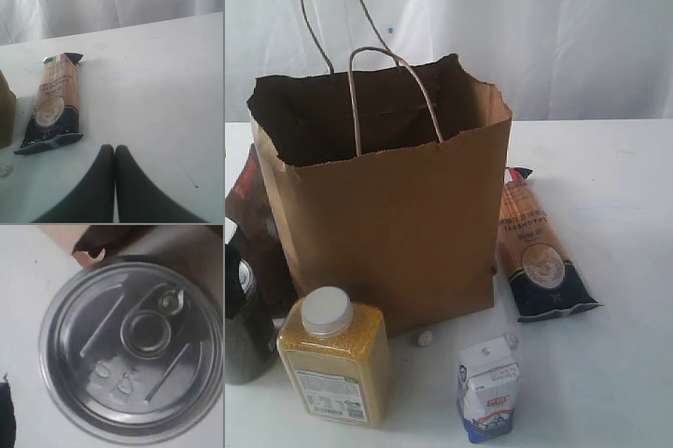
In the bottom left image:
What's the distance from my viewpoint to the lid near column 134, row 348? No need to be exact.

Looks like 15 cm.

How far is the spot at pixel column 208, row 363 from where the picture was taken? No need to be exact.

14 cm from the camera.

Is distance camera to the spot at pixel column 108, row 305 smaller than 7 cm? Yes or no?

No

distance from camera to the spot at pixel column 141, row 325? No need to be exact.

I'd say 15 cm.

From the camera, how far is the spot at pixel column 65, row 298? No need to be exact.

Somewhere near 15 cm.

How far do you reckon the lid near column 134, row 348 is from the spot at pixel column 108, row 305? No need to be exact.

Roughly 2 cm in a straight line.

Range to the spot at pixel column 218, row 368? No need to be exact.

Its depth is about 14 cm.

